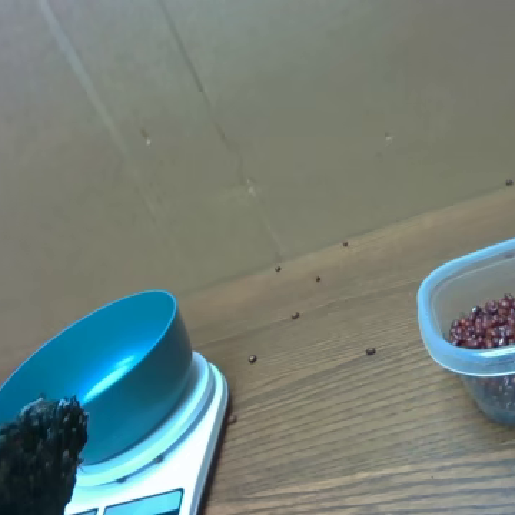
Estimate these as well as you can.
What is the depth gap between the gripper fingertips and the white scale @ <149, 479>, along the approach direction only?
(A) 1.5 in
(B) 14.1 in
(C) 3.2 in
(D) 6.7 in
(D)
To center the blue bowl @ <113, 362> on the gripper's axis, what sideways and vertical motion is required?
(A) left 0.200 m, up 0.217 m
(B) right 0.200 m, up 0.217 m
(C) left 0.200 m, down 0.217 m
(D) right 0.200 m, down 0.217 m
(C)
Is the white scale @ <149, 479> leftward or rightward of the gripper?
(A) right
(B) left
(B)
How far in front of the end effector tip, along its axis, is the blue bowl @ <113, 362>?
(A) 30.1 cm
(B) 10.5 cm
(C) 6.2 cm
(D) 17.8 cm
(A)
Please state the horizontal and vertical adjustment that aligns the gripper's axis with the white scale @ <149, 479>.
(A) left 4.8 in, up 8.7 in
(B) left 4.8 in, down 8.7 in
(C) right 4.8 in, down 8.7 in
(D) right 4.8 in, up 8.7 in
(B)
